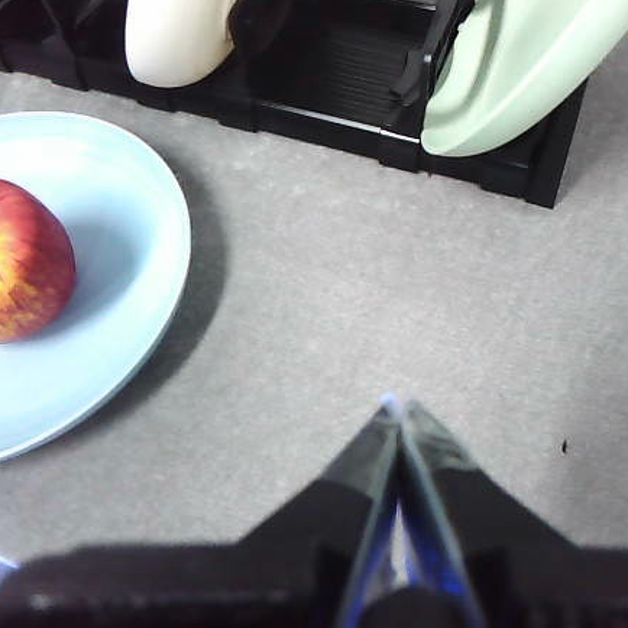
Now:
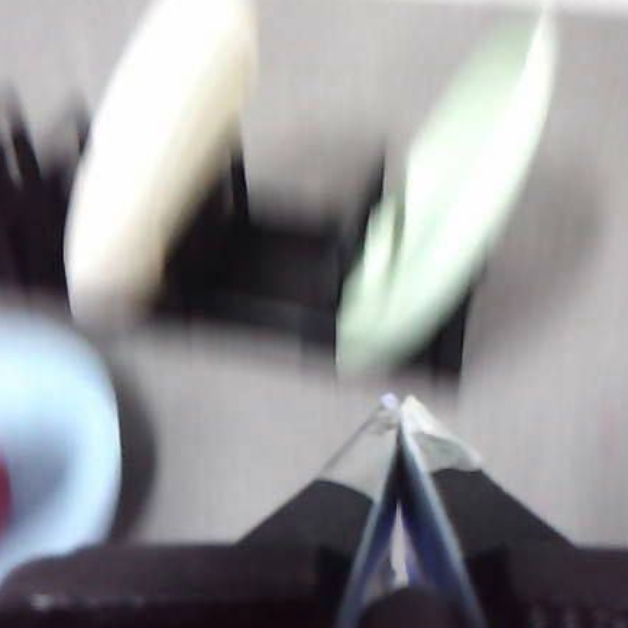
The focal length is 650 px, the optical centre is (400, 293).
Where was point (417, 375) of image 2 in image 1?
[509, 184]
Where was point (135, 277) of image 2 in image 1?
[201, 53]
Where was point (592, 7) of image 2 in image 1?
out of view
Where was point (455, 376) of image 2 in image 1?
[551, 195]
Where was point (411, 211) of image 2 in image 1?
out of view
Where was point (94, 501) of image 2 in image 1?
[166, 295]
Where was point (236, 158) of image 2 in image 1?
out of view
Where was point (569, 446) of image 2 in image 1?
out of view
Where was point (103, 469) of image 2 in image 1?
[173, 263]
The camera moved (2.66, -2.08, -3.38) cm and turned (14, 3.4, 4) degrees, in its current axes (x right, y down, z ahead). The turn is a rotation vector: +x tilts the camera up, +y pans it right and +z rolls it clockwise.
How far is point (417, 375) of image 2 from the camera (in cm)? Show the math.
In image 1: (509, 184)
Lens distortion: small
Without the rotation = (509, 184) rotated by (-14, -3.4, -4) degrees = (466, 338)
Disparity in x = 466 - 417 = 49 px
Pixels from centre = 466 - 400 = 66 px
Depth = (focal length * move right - pixels from centre * move ahead) / disparity = (650 * 2.66 - 66 * (-3.38)) / 49 = (1729 - (-223.08)) / 49 = 1952.08 / 49 = 39.8 cm
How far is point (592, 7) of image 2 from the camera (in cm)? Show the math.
In image 1: out of view, so can't triangulate
Estimated depth ~ 69.7 cm
